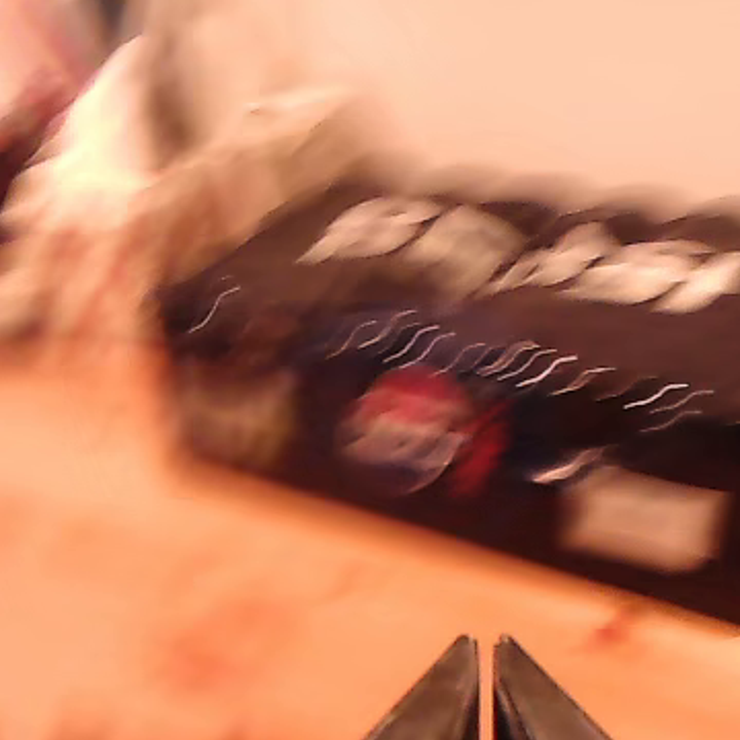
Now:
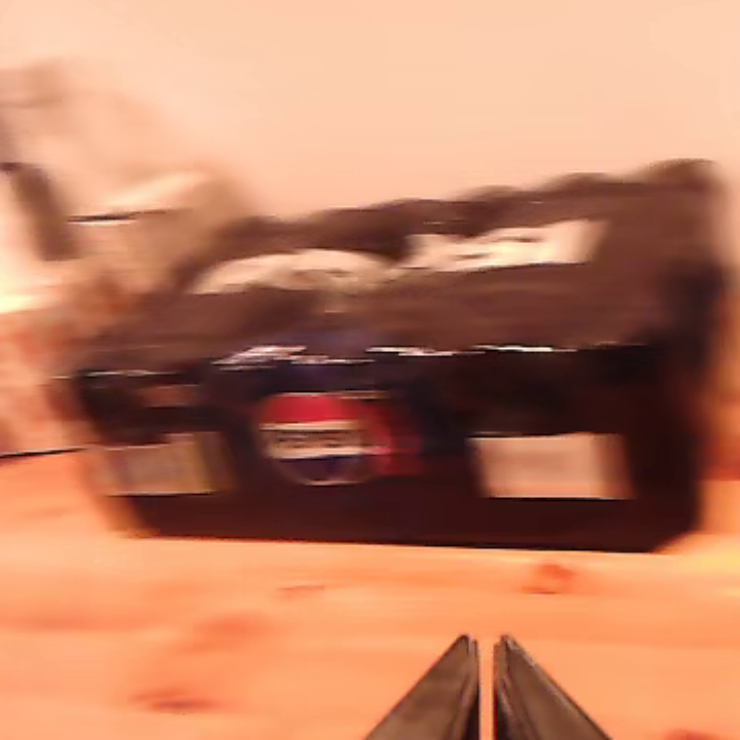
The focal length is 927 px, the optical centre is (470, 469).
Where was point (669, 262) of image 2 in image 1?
out of view
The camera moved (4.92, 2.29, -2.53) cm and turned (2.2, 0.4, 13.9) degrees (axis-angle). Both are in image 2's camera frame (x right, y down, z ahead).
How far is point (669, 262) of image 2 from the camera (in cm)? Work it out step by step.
Same point in image 1: out of view, so can't triangulate
Depth by eye ≈ 47.5 cm
